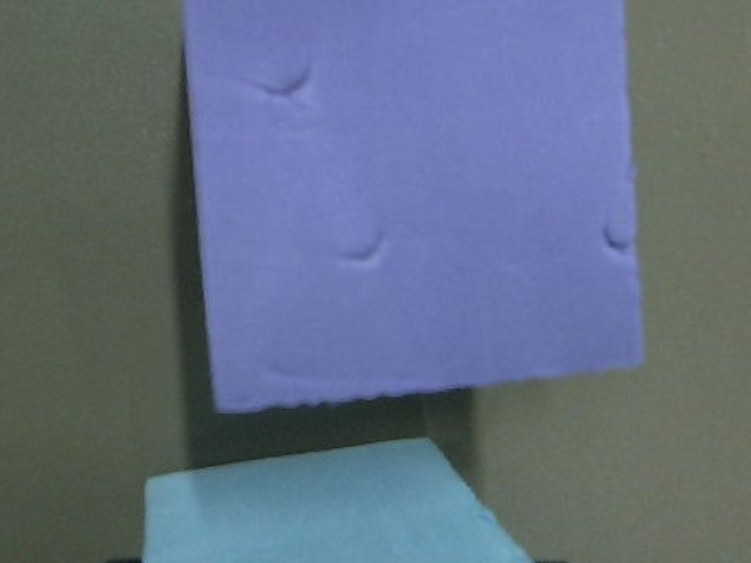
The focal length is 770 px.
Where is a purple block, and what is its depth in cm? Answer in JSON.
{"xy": [411, 122], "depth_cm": 10.3}
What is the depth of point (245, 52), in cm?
10.0
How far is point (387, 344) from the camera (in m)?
0.103
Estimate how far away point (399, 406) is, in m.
0.168
